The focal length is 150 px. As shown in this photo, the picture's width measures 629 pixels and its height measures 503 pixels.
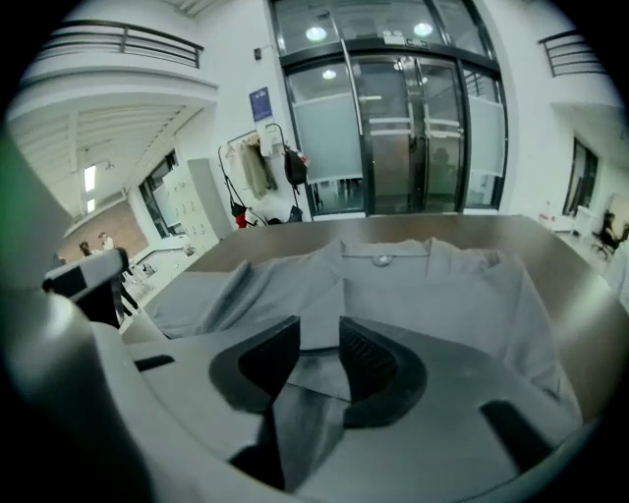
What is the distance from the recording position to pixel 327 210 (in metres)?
2.458

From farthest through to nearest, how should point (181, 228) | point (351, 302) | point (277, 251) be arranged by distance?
point (181, 228), point (277, 251), point (351, 302)

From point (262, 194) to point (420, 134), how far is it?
88.38 inches

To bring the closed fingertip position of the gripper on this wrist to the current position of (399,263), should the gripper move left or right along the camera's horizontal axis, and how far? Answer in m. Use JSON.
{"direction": "right", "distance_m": 0.144}

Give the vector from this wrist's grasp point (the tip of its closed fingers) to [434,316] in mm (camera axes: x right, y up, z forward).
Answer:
(145, -29, 30)

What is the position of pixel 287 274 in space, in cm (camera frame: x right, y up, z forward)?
(-5.0, -4.9, 25.1)

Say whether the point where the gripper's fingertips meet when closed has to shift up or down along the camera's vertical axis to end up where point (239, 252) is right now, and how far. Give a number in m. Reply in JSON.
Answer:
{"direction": "up", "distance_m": 0.035}

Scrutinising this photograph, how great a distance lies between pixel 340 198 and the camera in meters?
2.336

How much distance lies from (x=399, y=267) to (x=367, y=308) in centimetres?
9.4

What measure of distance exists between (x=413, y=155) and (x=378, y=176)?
58.5 centimetres

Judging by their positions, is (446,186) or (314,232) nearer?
(314,232)

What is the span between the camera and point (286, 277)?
246mm

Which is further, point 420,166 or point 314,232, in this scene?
point 420,166

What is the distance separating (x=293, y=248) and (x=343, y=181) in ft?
6.999

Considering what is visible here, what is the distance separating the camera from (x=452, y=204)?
6.048 ft

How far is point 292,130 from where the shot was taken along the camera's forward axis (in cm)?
176.4

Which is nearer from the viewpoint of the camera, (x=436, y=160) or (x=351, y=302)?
(x=351, y=302)

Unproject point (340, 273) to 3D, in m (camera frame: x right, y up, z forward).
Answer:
(0.038, -0.043, 0.233)

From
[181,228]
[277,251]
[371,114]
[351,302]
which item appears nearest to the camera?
[351,302]

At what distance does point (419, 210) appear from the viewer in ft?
6.766

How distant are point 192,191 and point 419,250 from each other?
2873mm

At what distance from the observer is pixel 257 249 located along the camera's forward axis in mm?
380

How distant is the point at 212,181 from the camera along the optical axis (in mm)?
2147

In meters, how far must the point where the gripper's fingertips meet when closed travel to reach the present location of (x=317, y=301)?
0.094

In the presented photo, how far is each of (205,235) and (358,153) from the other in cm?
285.6

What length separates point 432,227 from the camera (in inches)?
12.03

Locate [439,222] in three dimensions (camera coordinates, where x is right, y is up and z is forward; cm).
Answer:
(31.9, 6.2, 31.7)
